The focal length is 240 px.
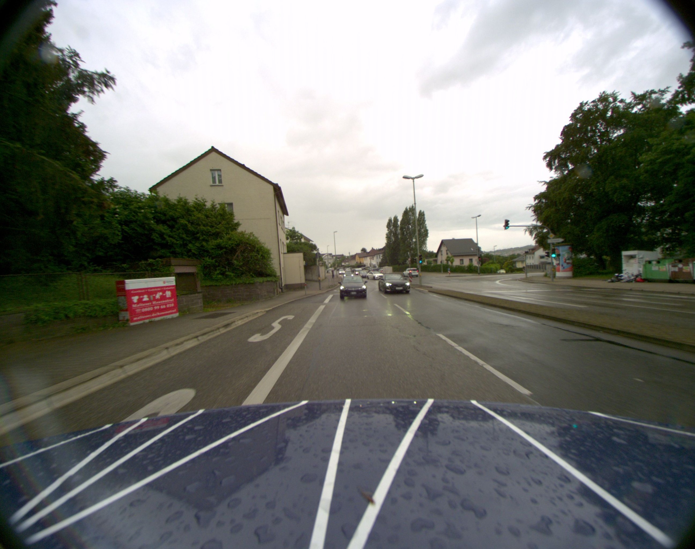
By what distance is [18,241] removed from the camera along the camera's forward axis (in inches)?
306

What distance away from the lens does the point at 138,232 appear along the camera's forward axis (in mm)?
14256

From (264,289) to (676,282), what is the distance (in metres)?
25.9

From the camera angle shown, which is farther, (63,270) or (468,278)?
(468,278)

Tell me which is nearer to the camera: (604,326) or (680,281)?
(604,326)

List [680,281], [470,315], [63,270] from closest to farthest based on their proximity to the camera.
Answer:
[470,315] < [63,270] < [680,281]

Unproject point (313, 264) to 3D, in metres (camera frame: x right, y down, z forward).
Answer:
(-5.83, -2.02, 40.03)

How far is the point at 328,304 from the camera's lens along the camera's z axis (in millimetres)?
13730

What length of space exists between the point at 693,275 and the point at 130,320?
2800 centimetres

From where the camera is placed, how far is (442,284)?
25652 millimetres

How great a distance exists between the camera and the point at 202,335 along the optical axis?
672 cm

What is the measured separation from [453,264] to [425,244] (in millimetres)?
8077

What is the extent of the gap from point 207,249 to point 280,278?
20.5 ft

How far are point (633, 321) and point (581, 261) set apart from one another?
2440 cm

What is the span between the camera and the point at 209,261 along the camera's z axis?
49.5 ft

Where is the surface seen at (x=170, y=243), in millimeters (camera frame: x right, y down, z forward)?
(-10906, -2074, 14925)

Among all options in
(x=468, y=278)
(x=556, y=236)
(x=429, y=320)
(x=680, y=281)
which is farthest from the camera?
(x=468, y=278)

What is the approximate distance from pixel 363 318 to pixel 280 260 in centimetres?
1422

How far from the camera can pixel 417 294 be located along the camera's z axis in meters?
16.9

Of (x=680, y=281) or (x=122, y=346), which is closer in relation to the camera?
(x=122, y=346)

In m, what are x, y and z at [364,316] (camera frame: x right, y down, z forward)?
(0.60, 1.53, 9.49)

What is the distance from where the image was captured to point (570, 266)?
924 inches

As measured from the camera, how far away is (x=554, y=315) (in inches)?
298
